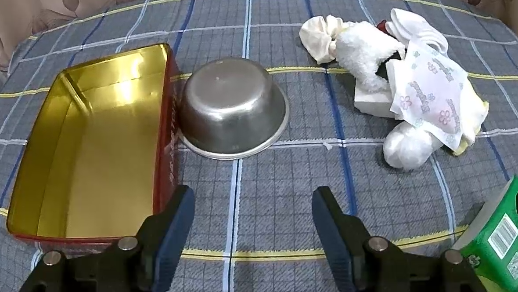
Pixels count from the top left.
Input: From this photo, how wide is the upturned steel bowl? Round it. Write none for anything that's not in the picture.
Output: 0.12m
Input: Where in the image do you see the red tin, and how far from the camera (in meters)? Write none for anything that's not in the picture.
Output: (95,149), 0.28m
